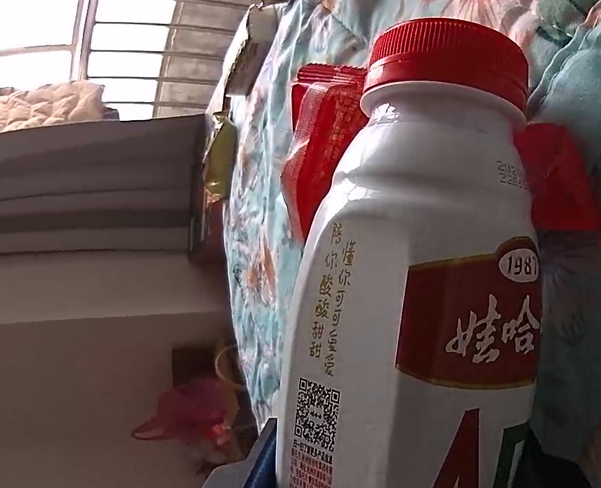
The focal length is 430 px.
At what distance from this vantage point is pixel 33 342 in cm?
113.5

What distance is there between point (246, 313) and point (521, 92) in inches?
12.61

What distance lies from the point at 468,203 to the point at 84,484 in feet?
5.66

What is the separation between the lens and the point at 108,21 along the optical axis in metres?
1.82

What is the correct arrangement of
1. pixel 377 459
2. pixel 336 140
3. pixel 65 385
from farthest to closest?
pixel 65 385
pixel 336 140
pixel 377 459

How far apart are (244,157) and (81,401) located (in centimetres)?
127.3

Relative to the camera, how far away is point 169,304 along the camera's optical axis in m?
1.32

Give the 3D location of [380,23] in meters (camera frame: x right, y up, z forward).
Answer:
(0.033, 0.110, 0.187)

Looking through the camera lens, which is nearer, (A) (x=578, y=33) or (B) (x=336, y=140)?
(A) (x=578, y=33)

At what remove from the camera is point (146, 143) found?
4.485 feet

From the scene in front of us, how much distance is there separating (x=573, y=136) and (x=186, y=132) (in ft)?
4.71

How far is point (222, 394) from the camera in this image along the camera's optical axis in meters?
1.36

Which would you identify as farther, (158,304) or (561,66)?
(158,304)

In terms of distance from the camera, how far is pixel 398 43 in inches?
3.67

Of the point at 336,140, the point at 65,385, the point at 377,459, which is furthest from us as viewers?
the point at 65,385

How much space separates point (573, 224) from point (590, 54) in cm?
4.9

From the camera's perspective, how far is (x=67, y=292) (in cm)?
122.5

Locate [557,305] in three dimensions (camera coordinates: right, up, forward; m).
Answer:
(0.070, -0.015, 0.102)

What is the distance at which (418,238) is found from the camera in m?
0.08

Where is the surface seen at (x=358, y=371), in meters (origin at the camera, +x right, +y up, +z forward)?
(0.012, -0.026, 0.084)

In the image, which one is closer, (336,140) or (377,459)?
(377,459)

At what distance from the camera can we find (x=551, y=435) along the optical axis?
98 mm

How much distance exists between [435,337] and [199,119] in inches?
55.28
